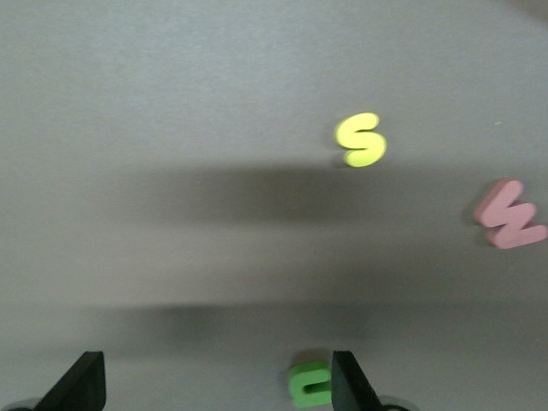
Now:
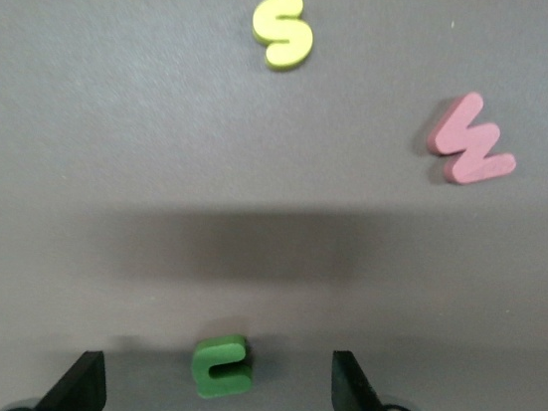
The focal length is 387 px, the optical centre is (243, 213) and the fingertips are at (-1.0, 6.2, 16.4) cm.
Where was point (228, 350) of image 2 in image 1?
[317, 374]
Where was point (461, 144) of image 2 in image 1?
[503, 220]
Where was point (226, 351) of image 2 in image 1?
[316, 375]
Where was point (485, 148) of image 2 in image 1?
[523, 222]
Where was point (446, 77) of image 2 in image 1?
[490, 165]
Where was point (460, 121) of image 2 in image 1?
[502, 202]
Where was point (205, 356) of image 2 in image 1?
[300, 378]
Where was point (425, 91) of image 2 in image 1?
[473, 176]
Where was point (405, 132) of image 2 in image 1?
[455, 208]
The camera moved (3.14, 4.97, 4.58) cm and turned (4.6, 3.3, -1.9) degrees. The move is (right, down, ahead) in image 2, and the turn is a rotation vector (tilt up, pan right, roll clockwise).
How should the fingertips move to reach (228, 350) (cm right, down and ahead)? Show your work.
Same point in image 1: (317, 374)
Lens distortion: small
Corrected for the turn = (317, 374) rotated by (-4.6, -3.3, 1.9) degrees = (290, 412)
Shift in x = 290 - 228 = 62 px
Pixels from centre = 290 - 243 = 47 px
Depth = (focal length × move right - pixels from centre × move ahead) / shift = (387 × 3.14 - 47 × 4.58) / 62 = (1215.18 - 215.26) / 62 = 999.92 / 62 = 16.1 cm
Right of the camera = (x - centre x) × depth / focal length = (228 - 243) × 16.1 / 387 = -0.6 cm
Down from the camera = (y - centre y) × depth / focal length = (350 - 213) × 16.1 / 387 = 5.7 cm
Offset = (right, down, depth) - fingertips = (-0.6, 5.7, 16.1) - (-1.0, 6.2, 16.4) = (0.4, -0.5, -0.3) cm
Between the fingers? yes
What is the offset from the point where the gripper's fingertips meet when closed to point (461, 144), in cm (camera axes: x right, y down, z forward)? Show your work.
Same point in image 1: (503, 220)
Lens distortion: small
Corrected for the turn = (503, 220) rotated by (-4.6, -3.3, 1.9) degrees = (472, 258)
Shift in y = 258 - 144 = 114 px
Pixels from centre = 258 - 213 = 45 px
Depth = (focal length × move down - pixels from centre × move ahead) / shift = (387 × 4.97 - 45 × 4.58) / 114 = (1923.39 - 206.1) / 114 = 1717.29 / 114 = 15.1 cm
Right of the camera ≈ 8.7 cm
Down from the camera ≈ -2.7 cm
Offset = (right, down, depth) - fingertips = (8.7, -2.7, 15.1) - (-1.0, 6.2, 16.4) = (9.7, -8.9, -1.3) cm
Between the fingers? no
